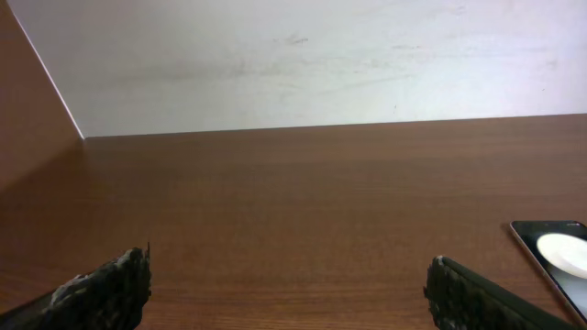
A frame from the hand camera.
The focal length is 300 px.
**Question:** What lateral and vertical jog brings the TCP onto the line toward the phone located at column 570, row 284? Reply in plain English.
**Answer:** Needs 24.7 cm to the right and 14.0 cm down to point at the phone located at column 570, row 284.

